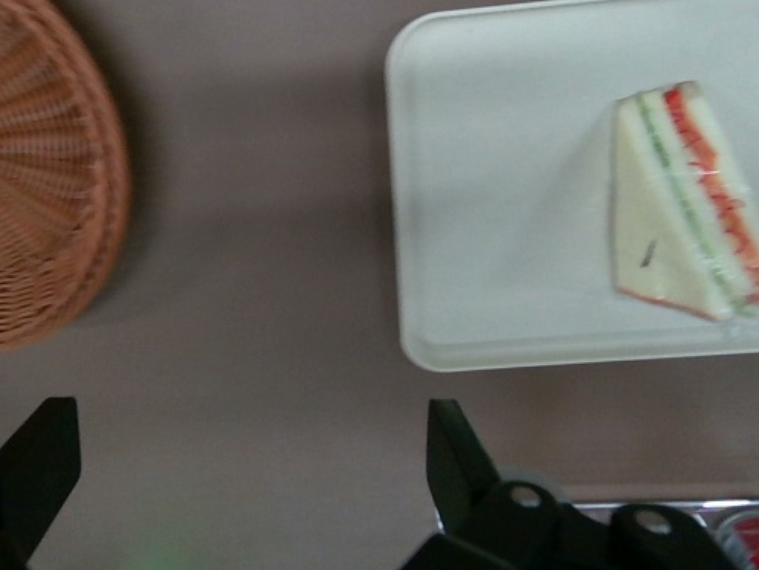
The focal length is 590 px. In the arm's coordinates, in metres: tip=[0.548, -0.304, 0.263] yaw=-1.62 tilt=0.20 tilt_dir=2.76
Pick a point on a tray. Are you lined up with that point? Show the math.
Tray: pixel (503, 93)
Spot straight below the gripper: (306, 158)
Error right in the picture ≈ 0.129 m
Error up in the picture ≈ 0.045 m
Picture right, in the arm's axes = (cos(yaw), sin(yaw)) = (cos(-1.62), sin(-1.62)) = (-0.049, -0.999)
Picture up, in the arm's axes = (-sin(yaw), cos(yaw)) = (0.999, -0.049)
Move = error right × picture right + error up × picture up = 0.129 × (-0.049, -0.999) + 0.045 × (0.999, -0.049) = (0.039, -0.131) m
Goal = tip + move = (0.548, -0.304) + (0.039, -0.131) = (0.587, -0.435) m
Length of the move = √(0.039² + (-0.131)²) = 0.137 m
Lined up (within 0.02 m)? 0.137 ≥ 0.02, so no
